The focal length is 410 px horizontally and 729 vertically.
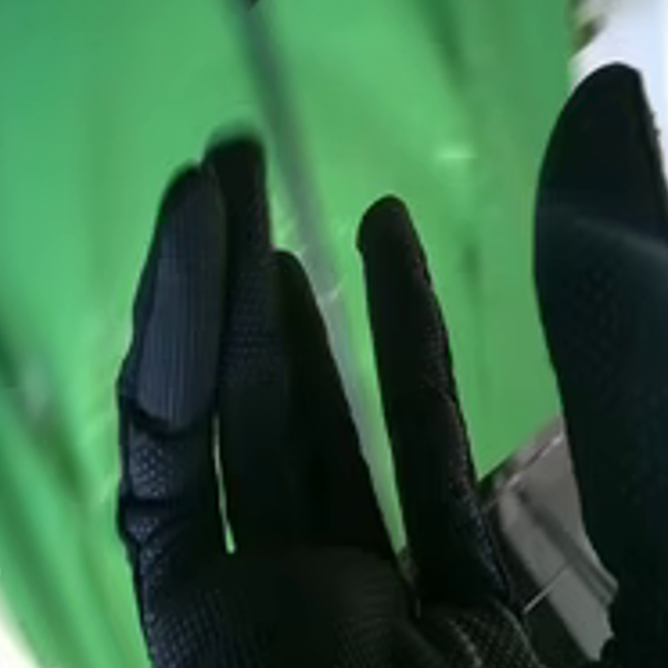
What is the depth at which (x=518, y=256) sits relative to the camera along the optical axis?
1289 mm

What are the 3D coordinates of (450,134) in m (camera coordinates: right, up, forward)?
(0.339, 0.326, 1.171)

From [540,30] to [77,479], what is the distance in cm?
147.5

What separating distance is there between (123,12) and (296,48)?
42.3 centimetres

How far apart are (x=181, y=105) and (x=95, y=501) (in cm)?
65.7

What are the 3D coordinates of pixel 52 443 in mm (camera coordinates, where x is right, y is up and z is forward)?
(-747, -163, 1074)

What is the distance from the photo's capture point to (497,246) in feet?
4.173

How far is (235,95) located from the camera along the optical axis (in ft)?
3.563

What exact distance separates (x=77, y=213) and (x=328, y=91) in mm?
662

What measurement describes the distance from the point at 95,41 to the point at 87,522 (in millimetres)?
720

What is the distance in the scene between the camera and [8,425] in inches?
40.75

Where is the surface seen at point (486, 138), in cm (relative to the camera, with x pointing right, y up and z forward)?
(45.3, 32.7, 119.3)

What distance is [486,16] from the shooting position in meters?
1.119

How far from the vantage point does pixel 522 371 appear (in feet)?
4.528

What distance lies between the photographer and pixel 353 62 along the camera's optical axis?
1073 mm

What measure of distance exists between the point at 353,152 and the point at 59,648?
114.2cm

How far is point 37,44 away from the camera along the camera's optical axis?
947mm

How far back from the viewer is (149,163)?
105.0cm
